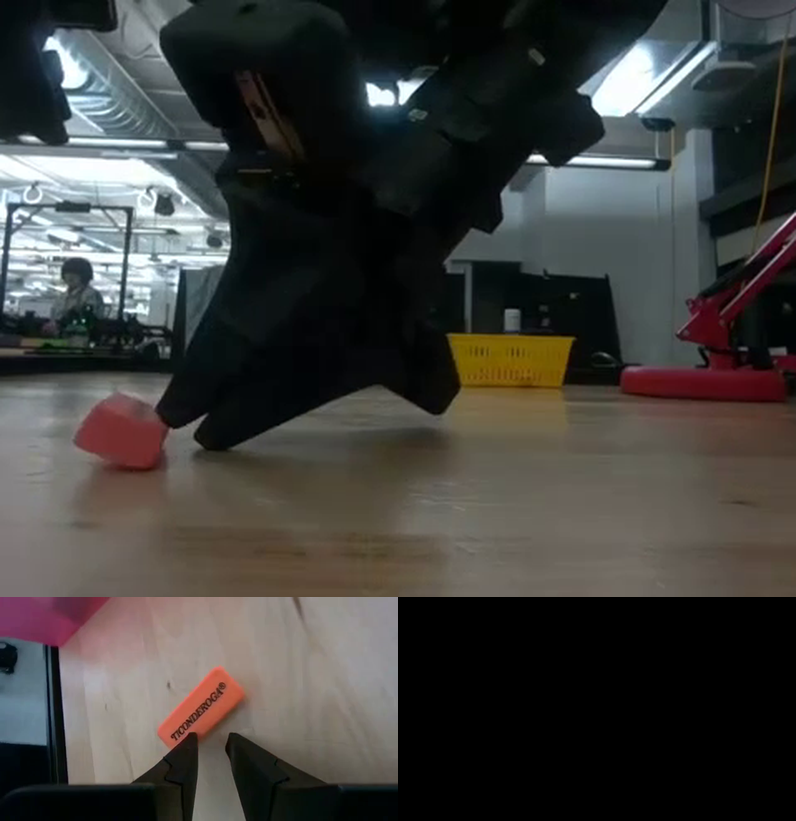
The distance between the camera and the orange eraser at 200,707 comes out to nine centimetres.
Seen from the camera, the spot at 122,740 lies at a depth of twelve centimetres.
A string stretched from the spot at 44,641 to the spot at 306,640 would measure nineteen centimetres.
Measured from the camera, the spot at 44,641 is sixteen centimetres away.
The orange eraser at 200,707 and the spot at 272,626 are five centimetres apart.
